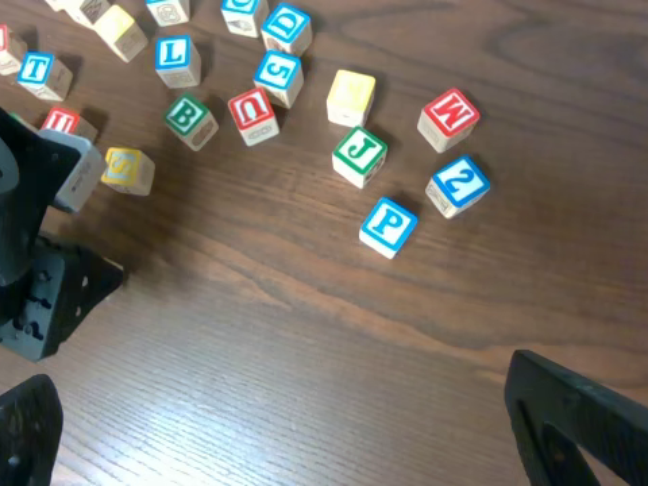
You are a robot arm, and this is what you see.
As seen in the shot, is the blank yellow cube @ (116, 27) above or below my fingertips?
Above
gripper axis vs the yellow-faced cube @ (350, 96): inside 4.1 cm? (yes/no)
No
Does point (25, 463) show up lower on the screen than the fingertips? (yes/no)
Yes
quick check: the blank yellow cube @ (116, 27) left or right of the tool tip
left
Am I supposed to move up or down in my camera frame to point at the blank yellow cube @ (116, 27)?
up
